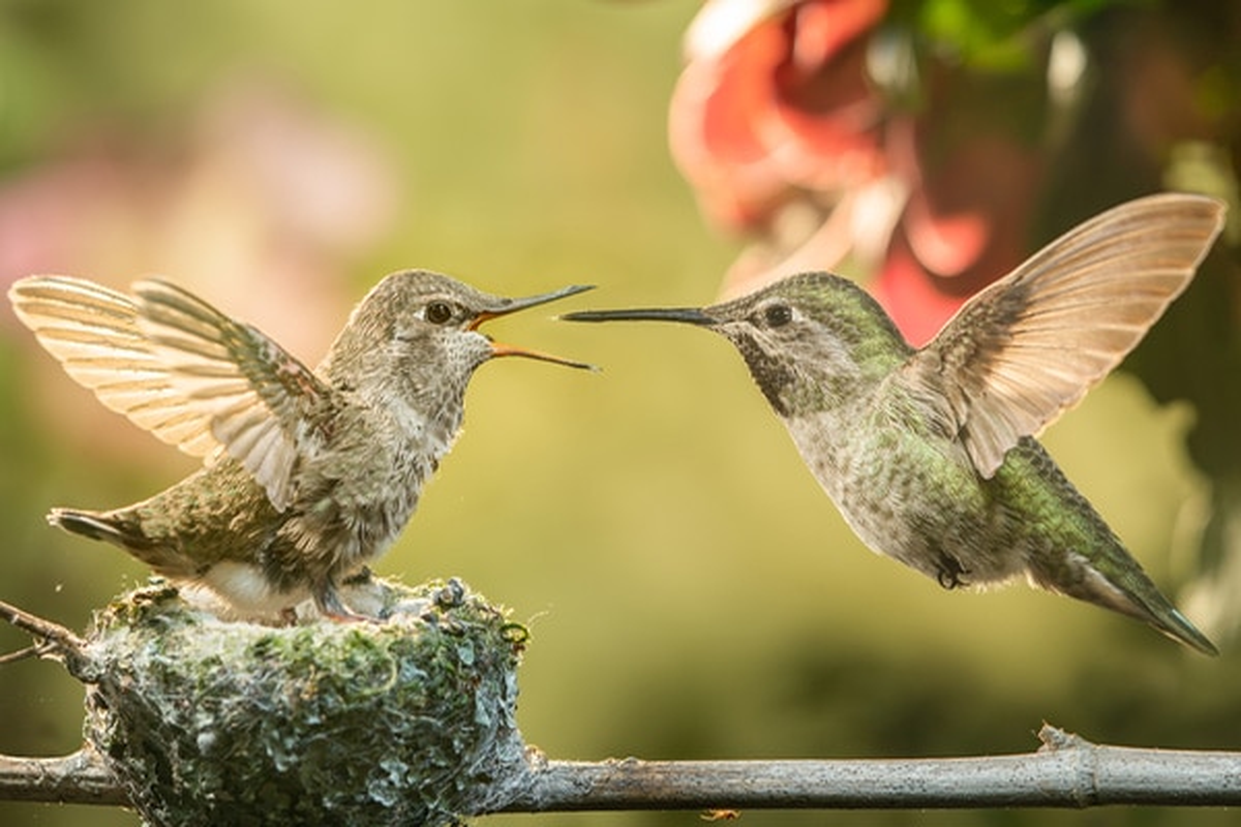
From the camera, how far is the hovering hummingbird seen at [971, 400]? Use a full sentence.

From the viewpoint of this photo, the hovering hummingbird seen at [971, 400] is 42.1 cm away.

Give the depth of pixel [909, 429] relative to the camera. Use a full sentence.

Seen from the camera, pixel [909, 429] lies at a depth of 42.4 cm.

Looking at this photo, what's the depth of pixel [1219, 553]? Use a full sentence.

By my estimate, pixel [1219, 553] is 50.4 cm from the camera.

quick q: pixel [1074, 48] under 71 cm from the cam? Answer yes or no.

Yes.

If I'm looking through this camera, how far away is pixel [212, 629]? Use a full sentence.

The depth of pixel [212, 629] is 54.4 cm.

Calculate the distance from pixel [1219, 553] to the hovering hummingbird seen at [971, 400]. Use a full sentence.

The vector from pixel [1219, 553] to the hovering hummingbird seen at [971, 400] has a length of 10.0 cm.

